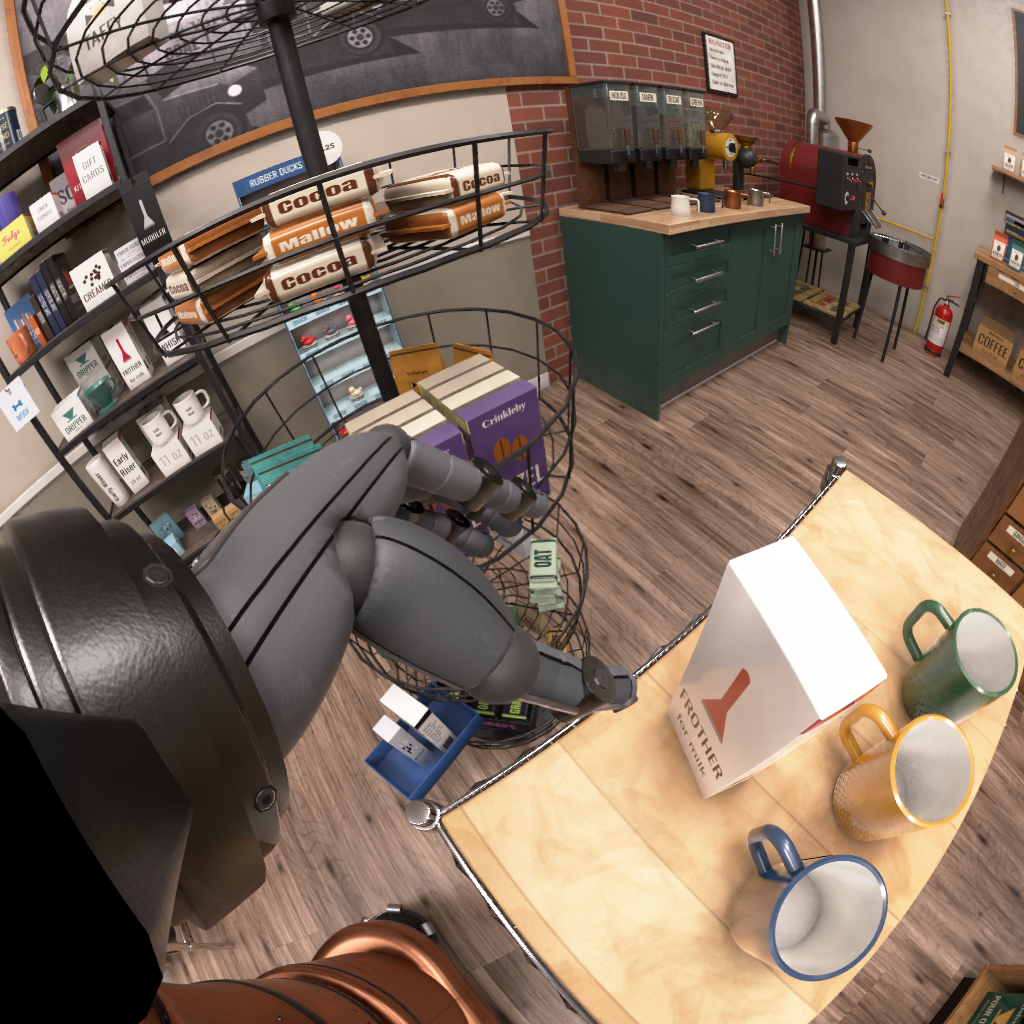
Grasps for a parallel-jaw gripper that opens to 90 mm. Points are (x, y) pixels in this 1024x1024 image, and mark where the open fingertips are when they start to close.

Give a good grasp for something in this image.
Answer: [[754, 968], [829, 846]]

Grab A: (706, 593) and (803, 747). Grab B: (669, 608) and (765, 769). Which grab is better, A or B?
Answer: A

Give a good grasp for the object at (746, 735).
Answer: [[714, 589], [805, 746]]

